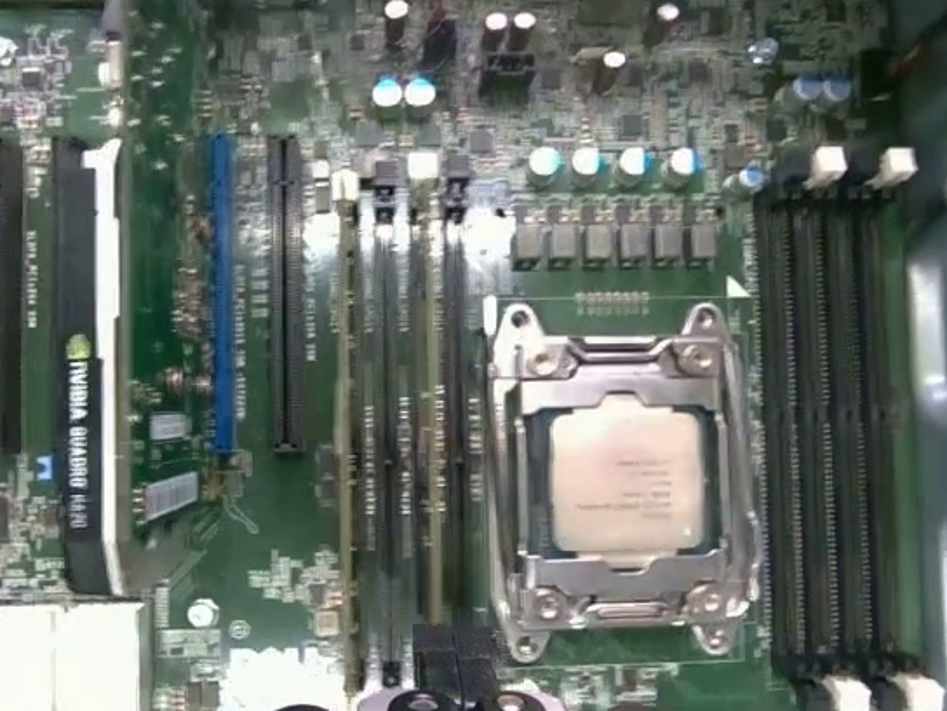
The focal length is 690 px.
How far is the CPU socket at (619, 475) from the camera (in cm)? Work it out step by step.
Real size ≈ 7.8 cm
Endpoints: (485, 480), (751, 471)
Apparent size = √((751 − 485)² + (480 − 471)²) = 266 px
Depth = focal length × real size / apparent size = 690 × 7.8 / 266 = 20.2 cm
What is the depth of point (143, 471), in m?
0.14
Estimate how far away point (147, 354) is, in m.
0.14
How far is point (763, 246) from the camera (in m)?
0.20
